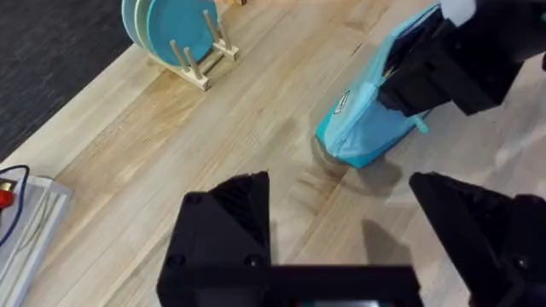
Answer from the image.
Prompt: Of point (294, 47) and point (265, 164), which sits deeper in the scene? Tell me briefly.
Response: Looks like point (294, 47).

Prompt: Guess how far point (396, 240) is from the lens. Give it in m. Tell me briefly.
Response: Depth: 0.350 m.

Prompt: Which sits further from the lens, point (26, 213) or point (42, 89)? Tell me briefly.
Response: I think point (42, 89).

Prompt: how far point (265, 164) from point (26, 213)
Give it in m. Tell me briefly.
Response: 0.293 m

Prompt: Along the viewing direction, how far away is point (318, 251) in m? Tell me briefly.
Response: I'd say 0.352 m.

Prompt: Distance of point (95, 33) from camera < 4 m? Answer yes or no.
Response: yes

